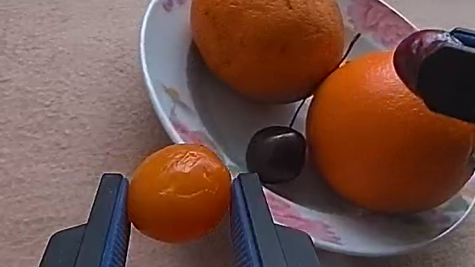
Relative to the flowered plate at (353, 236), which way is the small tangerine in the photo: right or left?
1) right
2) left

2) left

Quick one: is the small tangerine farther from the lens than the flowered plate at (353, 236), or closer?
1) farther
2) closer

2) closer

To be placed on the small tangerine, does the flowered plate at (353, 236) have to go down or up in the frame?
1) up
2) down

1) up

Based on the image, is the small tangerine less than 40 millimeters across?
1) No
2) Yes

2) Yes

